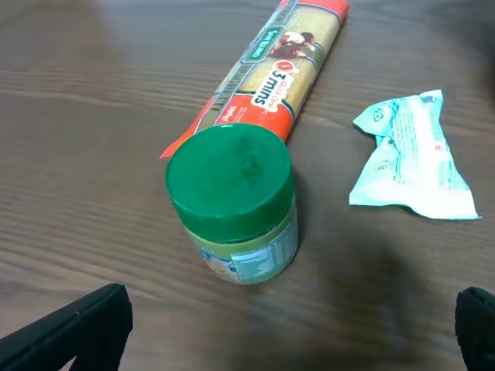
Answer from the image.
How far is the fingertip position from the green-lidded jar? 0.070 metres away.
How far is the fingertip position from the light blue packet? 0.165 metres away.
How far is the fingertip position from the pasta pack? 0.249 metres away.
